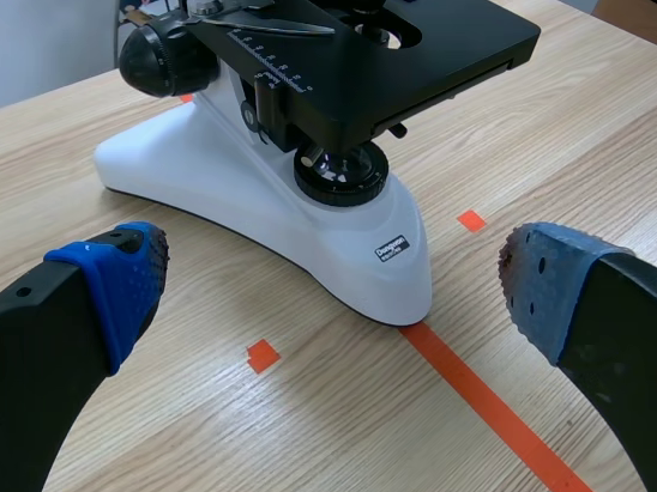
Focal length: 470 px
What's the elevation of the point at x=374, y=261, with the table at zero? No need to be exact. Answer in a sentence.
Its height is 53mm.

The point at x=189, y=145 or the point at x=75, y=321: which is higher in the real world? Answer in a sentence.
It's the point at x=75, y=321.

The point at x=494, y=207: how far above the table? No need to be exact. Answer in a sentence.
It's 0mm up.

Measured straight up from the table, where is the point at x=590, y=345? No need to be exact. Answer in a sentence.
It's 217mm up.

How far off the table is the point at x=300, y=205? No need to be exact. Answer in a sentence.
It's 67mm up.

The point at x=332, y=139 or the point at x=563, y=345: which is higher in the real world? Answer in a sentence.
It's the point at x=563, y=345.

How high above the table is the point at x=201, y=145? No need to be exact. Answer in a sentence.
Its height is 60mm.

